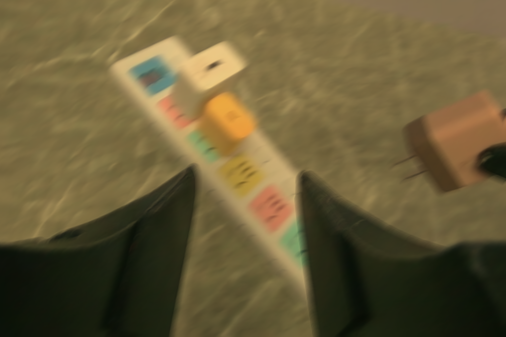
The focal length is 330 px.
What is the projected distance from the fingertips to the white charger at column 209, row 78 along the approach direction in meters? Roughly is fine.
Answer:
about 0.13 m
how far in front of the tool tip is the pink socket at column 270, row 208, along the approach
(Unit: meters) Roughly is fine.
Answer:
about 0.06 m
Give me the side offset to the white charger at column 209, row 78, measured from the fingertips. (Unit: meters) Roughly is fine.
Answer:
0.04 m left
